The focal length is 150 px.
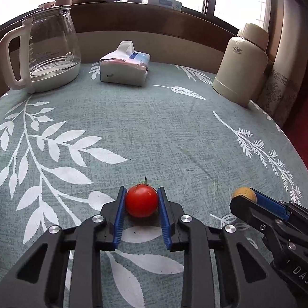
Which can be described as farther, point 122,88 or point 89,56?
point 89,56

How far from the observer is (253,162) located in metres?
0.191

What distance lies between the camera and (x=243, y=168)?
0.179m

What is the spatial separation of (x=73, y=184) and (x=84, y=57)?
46.1 cm

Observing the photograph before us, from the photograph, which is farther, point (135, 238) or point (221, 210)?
point (221, 210)

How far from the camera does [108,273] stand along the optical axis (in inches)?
3.13

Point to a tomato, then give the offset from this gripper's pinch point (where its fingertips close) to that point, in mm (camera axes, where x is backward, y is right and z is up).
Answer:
(141, 201), offset (24, 3, 0)

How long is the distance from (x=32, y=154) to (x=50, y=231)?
11.6 cm

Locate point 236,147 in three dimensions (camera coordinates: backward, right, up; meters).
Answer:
(-0.205, 0.131, 0.010)

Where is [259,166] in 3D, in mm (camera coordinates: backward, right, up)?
(-188, 170, -19)

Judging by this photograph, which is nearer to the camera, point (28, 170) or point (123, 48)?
point (28, 170)

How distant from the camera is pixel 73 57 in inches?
8.86

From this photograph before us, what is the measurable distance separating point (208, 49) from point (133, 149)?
597 millimetres

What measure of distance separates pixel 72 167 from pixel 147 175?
0.077 m

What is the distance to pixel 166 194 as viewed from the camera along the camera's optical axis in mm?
137

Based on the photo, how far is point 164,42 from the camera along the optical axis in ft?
1.371

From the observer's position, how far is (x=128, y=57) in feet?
0.820

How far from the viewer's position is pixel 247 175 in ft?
0.566
